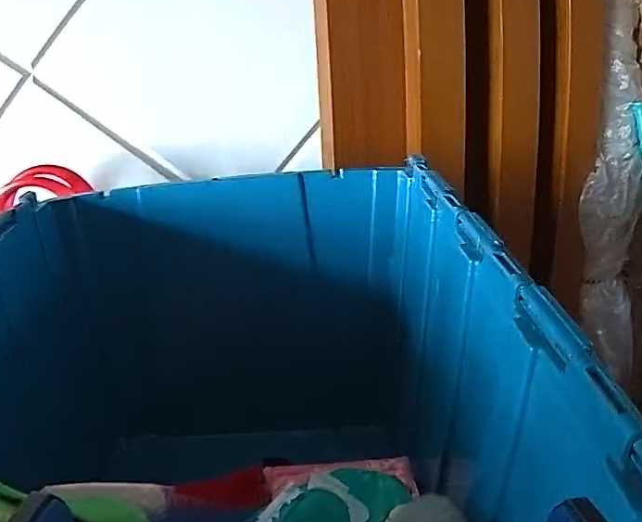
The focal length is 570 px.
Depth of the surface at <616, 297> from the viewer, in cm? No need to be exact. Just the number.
106

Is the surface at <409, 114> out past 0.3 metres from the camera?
yes

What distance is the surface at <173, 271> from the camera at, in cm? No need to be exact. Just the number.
57

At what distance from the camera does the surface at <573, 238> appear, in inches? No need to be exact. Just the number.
39

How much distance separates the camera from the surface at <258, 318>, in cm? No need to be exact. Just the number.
59

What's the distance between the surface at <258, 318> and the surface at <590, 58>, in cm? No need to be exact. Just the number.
73

